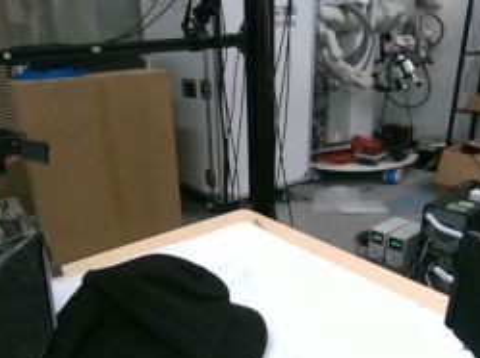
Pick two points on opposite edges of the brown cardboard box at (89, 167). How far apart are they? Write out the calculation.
Actual size ~ 81.4 cm
Edge pixels: (29, 173), (177, 159)
Size in the image = sqrt((177 - 29)**2 + (173 - 159)**2) = 149 px
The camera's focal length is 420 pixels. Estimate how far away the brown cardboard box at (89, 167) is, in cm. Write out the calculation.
Distance from the camera = focal length * actual size / size in the image = 420 * 81.4 / 149 = 229.4 cm
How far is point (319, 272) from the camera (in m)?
0.662
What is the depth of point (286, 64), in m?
2.939
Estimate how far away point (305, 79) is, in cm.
316.1
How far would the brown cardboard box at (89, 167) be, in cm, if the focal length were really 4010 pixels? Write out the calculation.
Distance from the camera = focal length * actual size / size in the image = 4010 * 81.4 / 149 = 2190.7 cm
